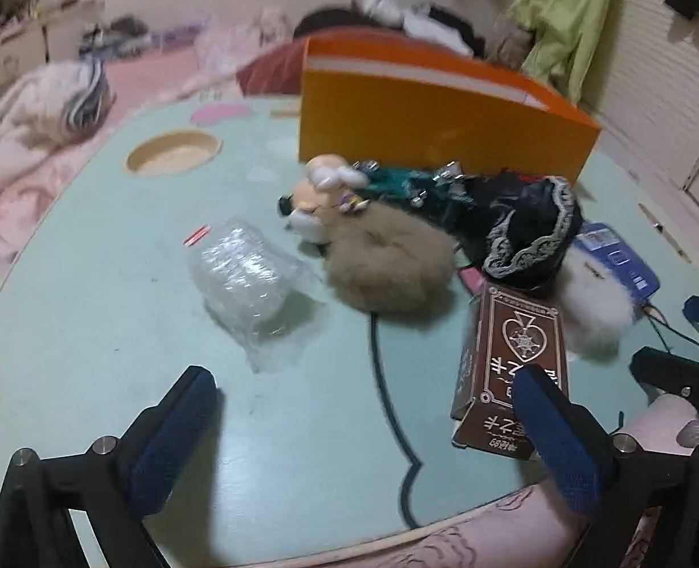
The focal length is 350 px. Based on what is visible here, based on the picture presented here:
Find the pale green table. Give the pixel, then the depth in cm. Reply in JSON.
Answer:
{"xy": [97, 337], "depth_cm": 12.5}

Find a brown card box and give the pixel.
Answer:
[516,366]

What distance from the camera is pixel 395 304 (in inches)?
5.75

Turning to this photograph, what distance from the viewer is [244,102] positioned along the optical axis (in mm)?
312

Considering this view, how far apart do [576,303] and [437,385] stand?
0.242ft

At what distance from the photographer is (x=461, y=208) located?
0.179 m

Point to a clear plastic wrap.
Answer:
(245, 277)

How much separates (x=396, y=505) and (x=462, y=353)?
0.068m

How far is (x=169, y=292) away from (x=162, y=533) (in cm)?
10.4

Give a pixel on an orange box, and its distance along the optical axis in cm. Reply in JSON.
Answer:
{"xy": [439, 121], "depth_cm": 21.4}

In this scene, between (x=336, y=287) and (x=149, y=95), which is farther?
(x=149, y=95)

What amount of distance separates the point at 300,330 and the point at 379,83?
6.14 inches

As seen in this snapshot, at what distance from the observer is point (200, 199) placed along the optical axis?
0.196 metres

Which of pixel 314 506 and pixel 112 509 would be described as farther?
pixel 314 506

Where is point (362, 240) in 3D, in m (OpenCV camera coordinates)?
(0.005, -0.018, 0.143)

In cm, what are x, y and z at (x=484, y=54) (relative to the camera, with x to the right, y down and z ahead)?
(52.1, -88.9, 108.3)

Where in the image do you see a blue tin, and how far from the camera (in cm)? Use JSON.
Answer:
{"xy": [618, 260], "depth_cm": 16.7}

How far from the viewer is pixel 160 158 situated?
23.8cm

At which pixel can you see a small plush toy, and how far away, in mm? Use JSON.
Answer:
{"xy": [317, 203], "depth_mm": 157}

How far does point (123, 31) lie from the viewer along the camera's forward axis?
957 mm

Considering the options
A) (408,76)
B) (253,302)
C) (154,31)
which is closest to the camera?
(253,302)

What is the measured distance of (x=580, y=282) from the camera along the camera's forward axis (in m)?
0.141

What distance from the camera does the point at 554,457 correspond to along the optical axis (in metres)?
0.073
